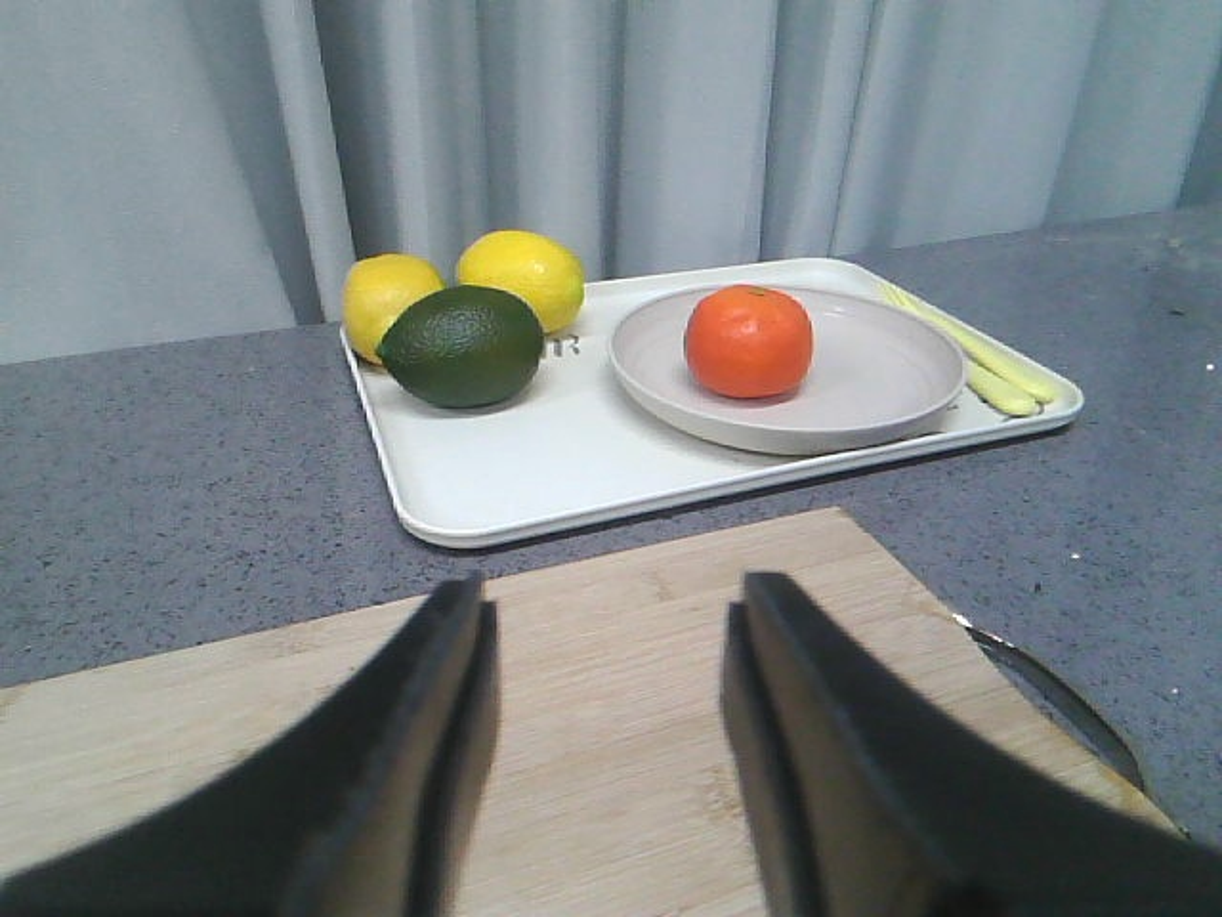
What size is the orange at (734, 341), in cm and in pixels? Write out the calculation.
Physical span ≈ 6.9 cm
Edge pixels: (684, 341), (814, 341)
Span in the image = 814 - 684 = 130 px
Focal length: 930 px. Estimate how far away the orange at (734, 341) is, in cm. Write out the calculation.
Depth = focal length · physical span / span in the image = 930 · 6.9 / 130 = 49.4 cm
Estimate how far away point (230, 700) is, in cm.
30.4
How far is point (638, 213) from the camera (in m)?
0.705
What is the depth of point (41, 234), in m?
0.539
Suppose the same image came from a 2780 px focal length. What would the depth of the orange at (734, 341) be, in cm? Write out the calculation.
Depth = focal length · physical span / span in the image = 2780 · 6.9 / 130 = 147.6 cm
